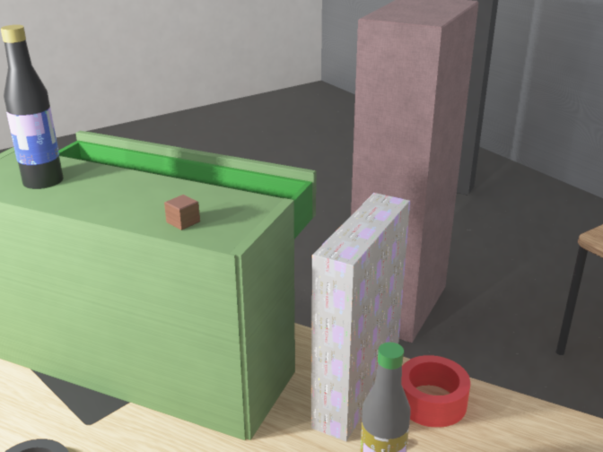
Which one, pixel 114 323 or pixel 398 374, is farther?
pixel 114 323

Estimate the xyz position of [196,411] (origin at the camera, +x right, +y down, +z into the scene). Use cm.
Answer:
(-15.6, 27.4, 103.0)

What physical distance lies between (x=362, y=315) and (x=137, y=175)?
409mm

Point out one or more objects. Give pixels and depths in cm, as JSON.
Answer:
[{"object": "bottle", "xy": [386, 405], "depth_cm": 85.1}, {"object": "box", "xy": [355, 309], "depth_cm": 91.5}]

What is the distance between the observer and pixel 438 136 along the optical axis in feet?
7.138

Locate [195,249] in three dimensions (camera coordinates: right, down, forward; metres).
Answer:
(-0.135, 0.030, 0.884)

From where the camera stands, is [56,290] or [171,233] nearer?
[171,233]

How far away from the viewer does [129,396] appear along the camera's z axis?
1.079 metres

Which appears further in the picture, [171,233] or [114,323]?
[114,323]

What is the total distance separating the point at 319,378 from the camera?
982 mm

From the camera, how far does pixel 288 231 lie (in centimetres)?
99.9

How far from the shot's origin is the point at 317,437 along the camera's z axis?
1.023m

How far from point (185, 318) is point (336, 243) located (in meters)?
0.231

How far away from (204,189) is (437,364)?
17.84 inches

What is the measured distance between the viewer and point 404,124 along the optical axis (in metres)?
2.126

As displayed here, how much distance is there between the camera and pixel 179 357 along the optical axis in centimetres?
99.0

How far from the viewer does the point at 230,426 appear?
101.5 cm

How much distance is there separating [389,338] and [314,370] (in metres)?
0.169
